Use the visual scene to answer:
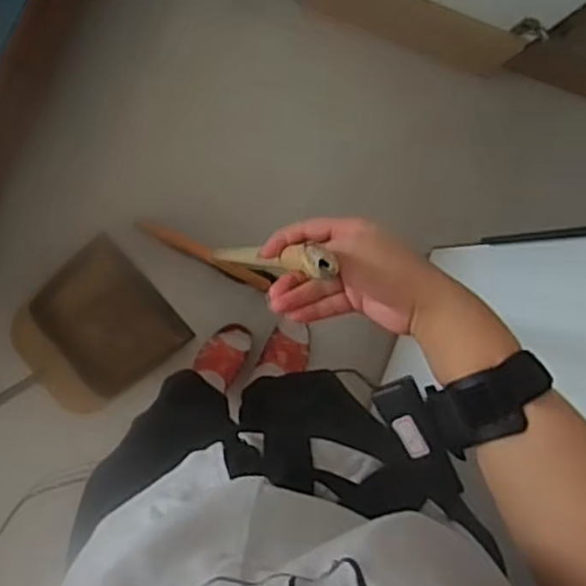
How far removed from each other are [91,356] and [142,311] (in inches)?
5.30

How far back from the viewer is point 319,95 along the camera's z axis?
151.6 centimetres

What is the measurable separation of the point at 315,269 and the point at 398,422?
0.115 metres

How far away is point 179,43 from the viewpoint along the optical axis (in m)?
1.598

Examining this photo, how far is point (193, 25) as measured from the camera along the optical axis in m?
1.584

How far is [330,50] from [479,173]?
0.426 meters

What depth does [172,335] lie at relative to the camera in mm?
1307

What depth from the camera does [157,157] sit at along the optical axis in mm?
1600

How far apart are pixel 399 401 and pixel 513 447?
2.68 inches

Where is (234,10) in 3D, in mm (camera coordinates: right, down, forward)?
(-148, -720, 1584)

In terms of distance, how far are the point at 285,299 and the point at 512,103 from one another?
101.3 centimetres

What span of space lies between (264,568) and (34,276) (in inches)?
44.37

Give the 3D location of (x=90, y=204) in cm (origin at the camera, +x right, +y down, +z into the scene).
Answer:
(-51.9, -22.5, 158.9)

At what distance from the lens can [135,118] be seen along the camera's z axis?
158.2 cm

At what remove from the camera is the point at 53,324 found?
3.991 feet

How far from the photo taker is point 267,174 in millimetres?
1579

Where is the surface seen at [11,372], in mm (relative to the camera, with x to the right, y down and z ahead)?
(-503, 142, 1119)

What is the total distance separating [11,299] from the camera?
3.922 ft
